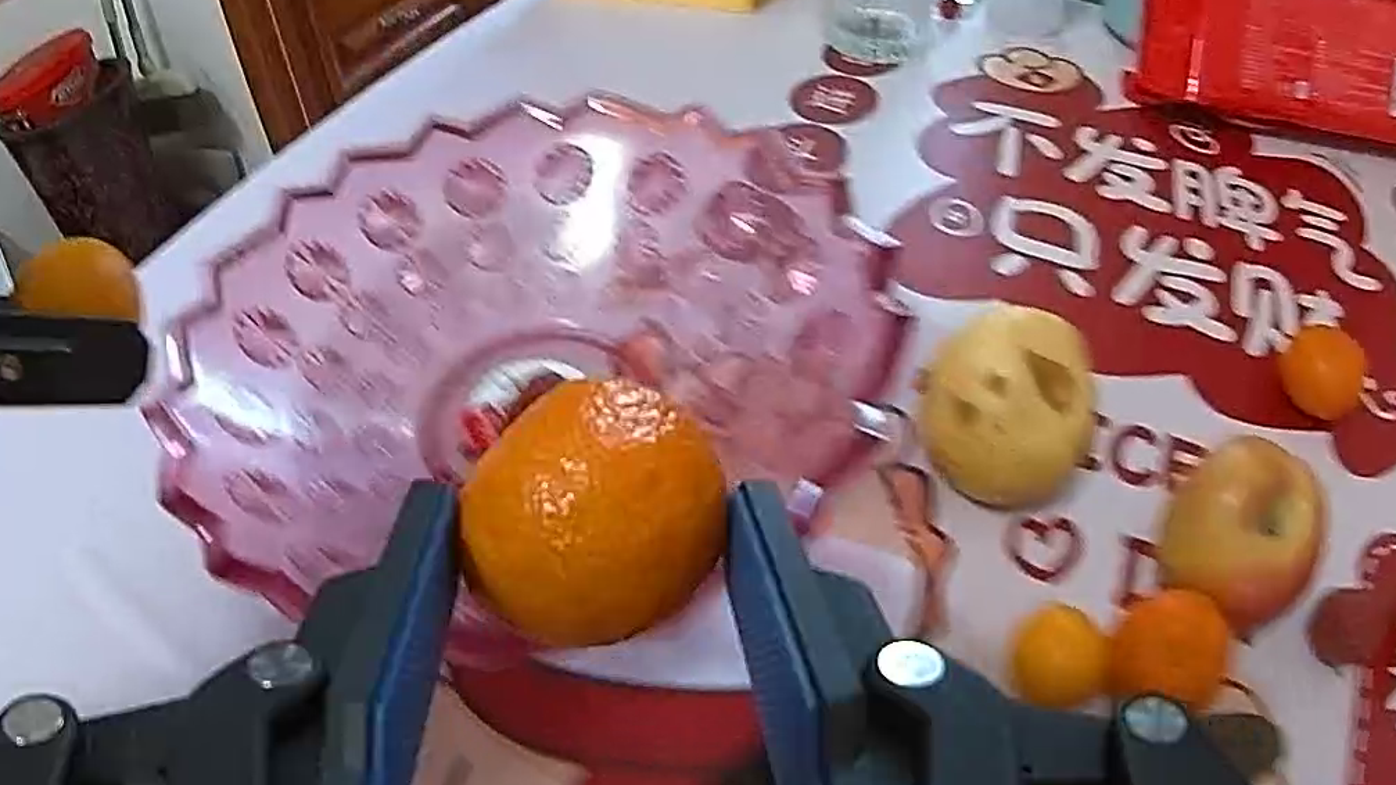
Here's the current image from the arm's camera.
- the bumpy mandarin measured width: 0.035 m.
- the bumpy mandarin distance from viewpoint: 0.106 m.
